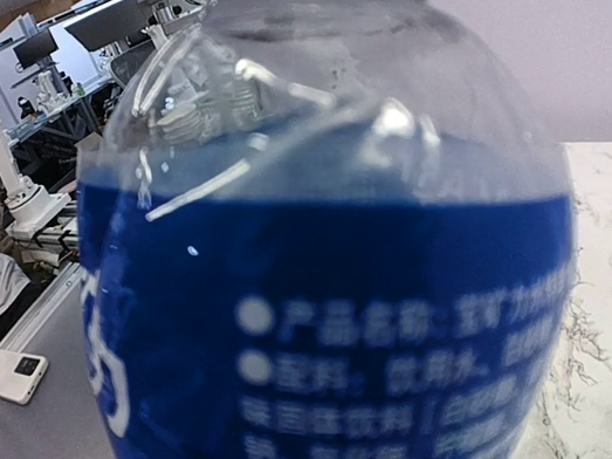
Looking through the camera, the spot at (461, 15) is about 0.533 m away.
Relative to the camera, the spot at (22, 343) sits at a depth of 0.518 m.
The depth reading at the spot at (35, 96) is 2.545 m.
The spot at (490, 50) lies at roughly 0.549 m from the camera.
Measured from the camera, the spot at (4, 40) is 2.380 m away.
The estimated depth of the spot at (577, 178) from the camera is 0.473 m.
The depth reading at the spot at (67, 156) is 2.922 m.
